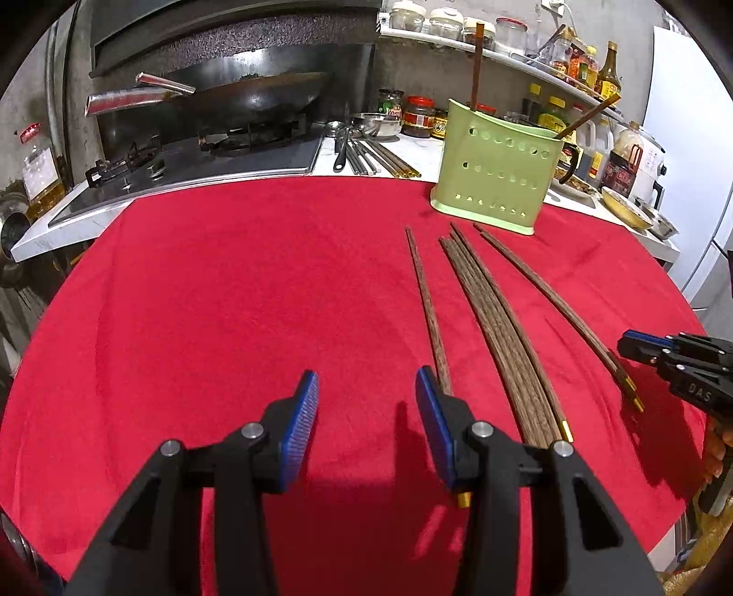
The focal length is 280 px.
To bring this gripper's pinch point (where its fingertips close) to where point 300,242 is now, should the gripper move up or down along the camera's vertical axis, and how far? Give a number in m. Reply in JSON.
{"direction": "up", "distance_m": 0.096}

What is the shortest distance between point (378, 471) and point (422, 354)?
0.080m

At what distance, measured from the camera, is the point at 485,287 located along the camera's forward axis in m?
0.223

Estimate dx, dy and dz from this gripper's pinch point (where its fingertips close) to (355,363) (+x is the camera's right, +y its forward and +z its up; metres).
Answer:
(-0.006, 0.040, 0.001)

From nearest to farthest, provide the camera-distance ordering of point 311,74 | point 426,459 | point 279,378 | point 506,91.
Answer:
point 426,459 < point 279,378 < point 311,74 < point 506,91

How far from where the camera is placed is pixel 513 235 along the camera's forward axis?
0.300 metres

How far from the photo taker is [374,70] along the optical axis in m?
0.549

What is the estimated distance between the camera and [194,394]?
14.4cm

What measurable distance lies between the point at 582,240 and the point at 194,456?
48.4 cm

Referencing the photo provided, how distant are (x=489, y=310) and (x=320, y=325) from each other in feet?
0.419

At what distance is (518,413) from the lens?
14.7 cm

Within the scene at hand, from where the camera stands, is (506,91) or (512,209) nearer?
(512,209)

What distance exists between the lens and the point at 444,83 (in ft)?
1.874

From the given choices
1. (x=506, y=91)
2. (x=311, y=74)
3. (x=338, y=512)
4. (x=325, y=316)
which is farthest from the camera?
(x=506, y=91)

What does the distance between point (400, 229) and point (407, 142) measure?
444 millimetres

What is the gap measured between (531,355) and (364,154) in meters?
0.455

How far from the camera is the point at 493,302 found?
211 mm

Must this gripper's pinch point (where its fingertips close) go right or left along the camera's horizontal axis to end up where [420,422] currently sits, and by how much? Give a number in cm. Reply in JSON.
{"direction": "right", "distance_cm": 3.1}

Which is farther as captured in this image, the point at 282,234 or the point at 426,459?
the point at 282,234

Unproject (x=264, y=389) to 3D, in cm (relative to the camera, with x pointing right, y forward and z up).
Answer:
(-5.9, 15.3, -4.7)

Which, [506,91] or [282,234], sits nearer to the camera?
[282,234]

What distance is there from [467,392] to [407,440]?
50 millimetres

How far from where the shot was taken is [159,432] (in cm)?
12.3

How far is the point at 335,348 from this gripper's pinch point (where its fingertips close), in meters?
0.051

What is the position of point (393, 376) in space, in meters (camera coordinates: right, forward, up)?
(0.017, 0.166, -0.040)

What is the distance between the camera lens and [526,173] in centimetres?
25.4

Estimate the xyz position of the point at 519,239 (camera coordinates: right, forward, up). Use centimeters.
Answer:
(18.4, 29.6, 8.4)
